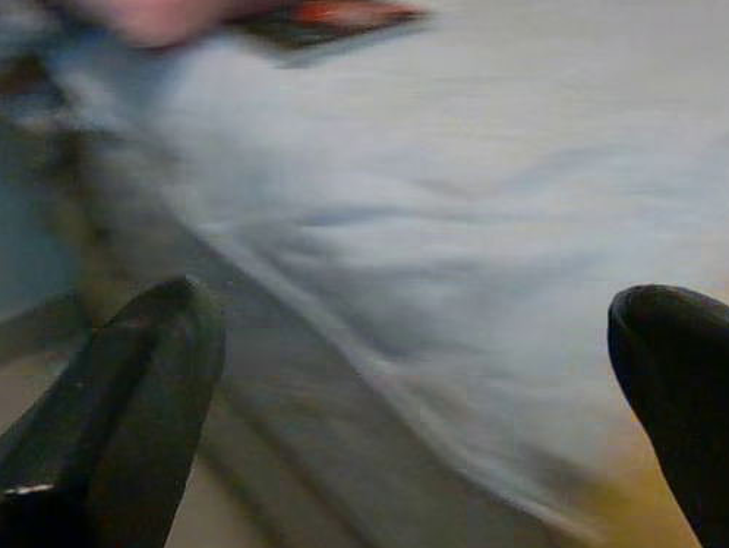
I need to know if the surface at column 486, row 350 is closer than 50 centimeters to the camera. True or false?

true

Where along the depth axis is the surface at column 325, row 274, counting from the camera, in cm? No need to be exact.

Around 36 centimeters.

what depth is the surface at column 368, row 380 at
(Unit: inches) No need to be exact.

It's 13 inches away.

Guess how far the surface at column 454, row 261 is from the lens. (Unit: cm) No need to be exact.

The depth is 33 centimeters.

